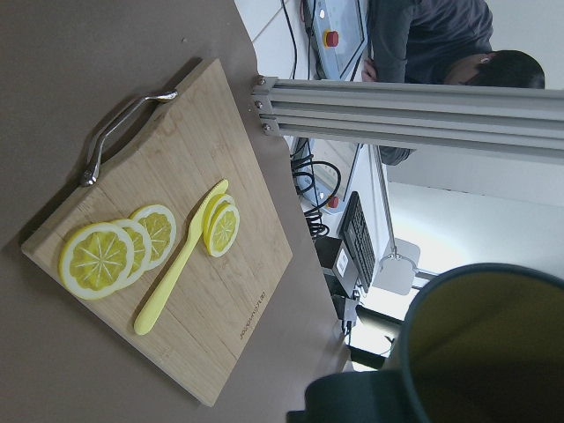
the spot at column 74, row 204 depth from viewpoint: 28.7 cm
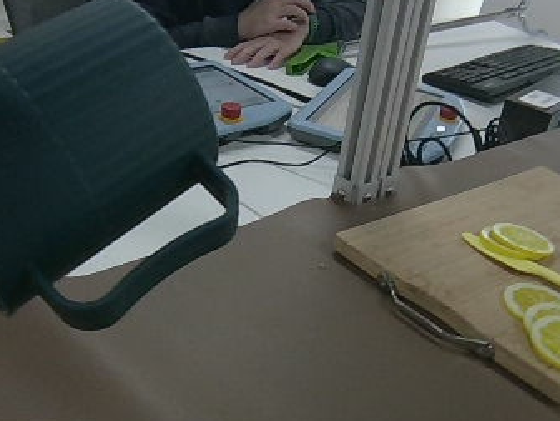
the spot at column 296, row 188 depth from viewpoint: 100.8 cm
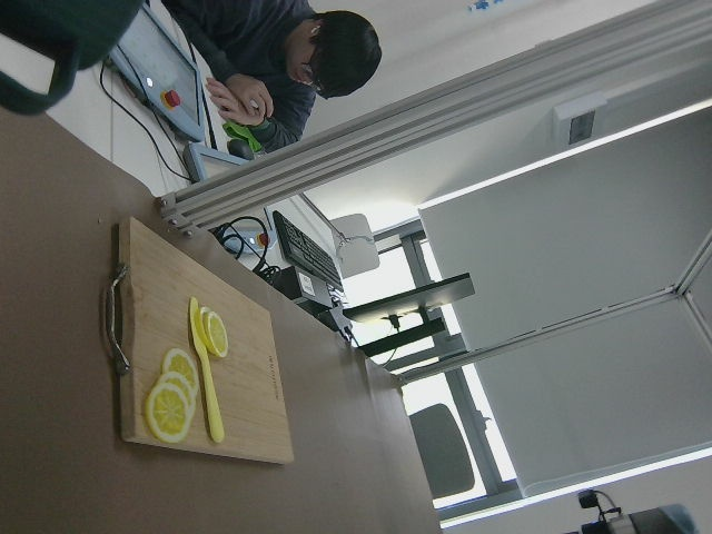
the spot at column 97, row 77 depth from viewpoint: 82.0 cm
